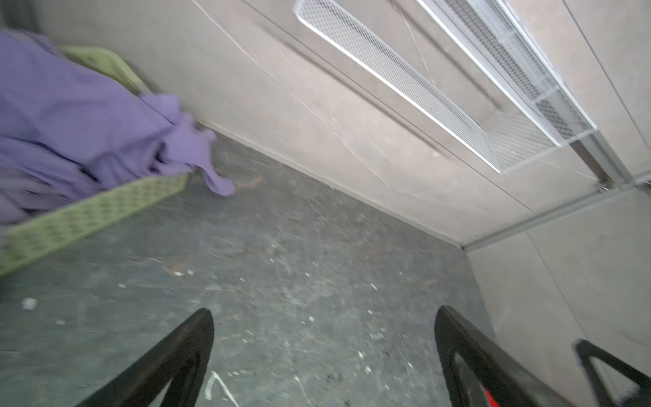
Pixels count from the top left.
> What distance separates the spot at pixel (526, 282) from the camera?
69.2 cm
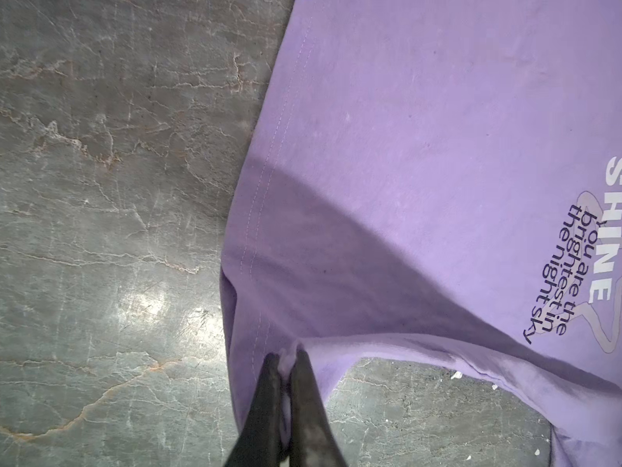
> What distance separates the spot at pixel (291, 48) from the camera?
16.8 cm
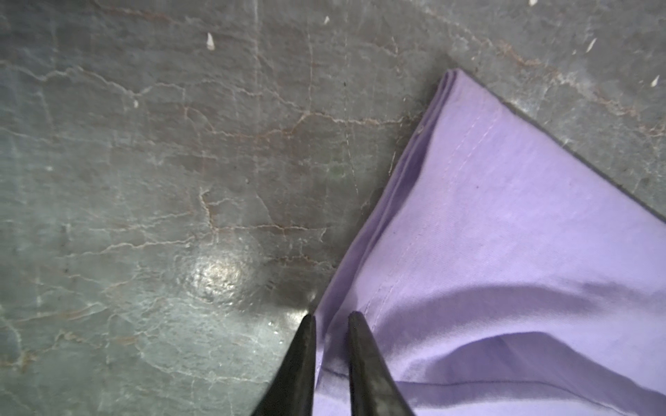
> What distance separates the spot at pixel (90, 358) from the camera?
9.6 cm
